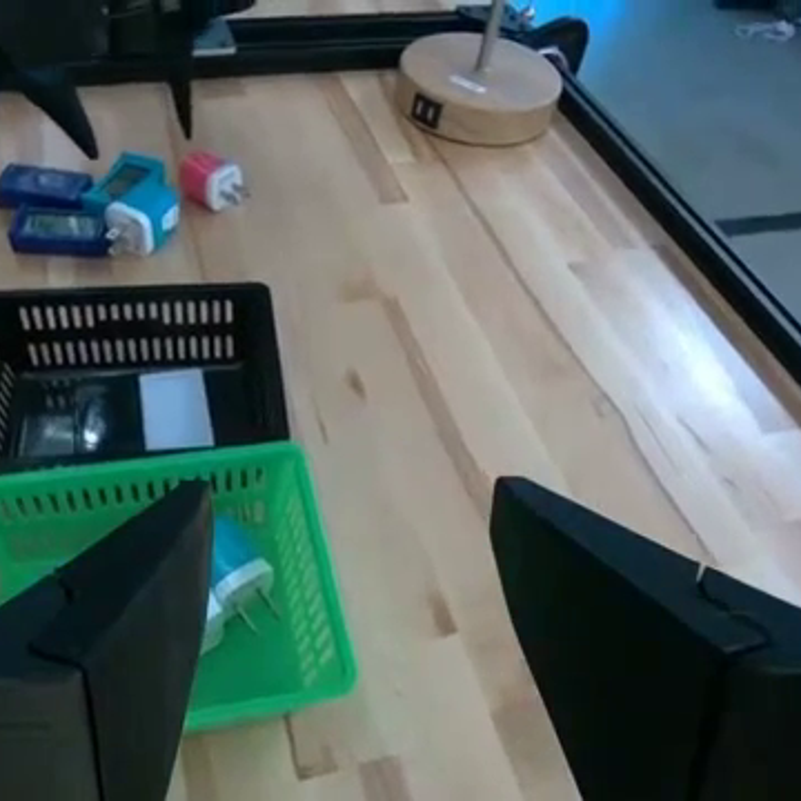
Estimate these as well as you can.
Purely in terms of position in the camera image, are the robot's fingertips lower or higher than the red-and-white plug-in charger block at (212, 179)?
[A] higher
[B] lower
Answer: B
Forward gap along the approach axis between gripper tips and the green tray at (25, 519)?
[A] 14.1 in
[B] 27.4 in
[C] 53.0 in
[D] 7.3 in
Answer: D
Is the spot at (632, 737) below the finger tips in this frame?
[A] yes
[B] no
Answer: A
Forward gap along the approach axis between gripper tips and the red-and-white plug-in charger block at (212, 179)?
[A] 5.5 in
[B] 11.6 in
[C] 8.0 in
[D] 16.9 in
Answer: D
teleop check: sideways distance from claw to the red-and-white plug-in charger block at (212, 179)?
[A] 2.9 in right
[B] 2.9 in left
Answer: B
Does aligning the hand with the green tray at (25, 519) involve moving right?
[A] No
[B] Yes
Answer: A
